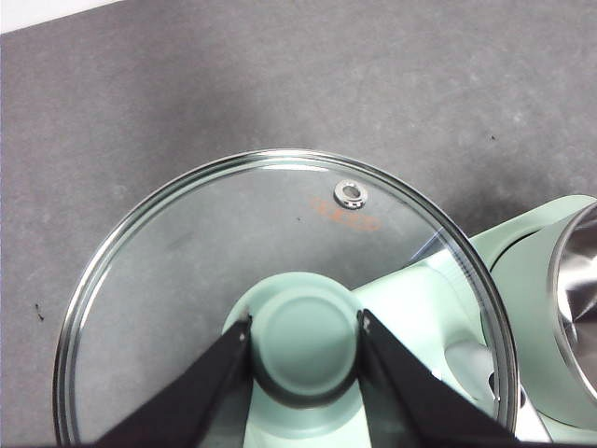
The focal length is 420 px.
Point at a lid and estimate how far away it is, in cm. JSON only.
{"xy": [252, 217], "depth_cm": 38.4}
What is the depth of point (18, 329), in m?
0.347
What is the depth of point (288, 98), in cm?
43.4
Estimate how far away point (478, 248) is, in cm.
35.2
